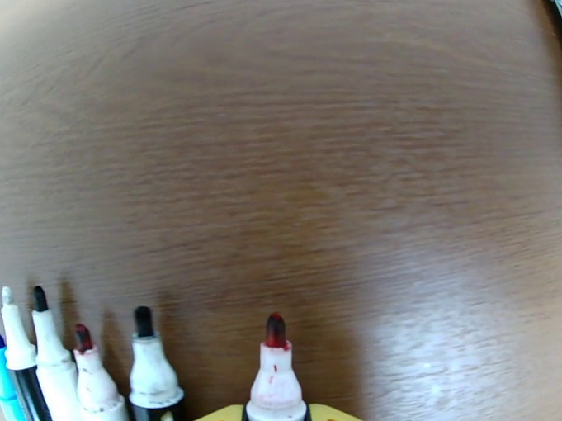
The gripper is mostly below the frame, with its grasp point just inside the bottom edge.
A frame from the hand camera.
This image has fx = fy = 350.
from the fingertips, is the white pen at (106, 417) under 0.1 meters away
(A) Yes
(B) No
A
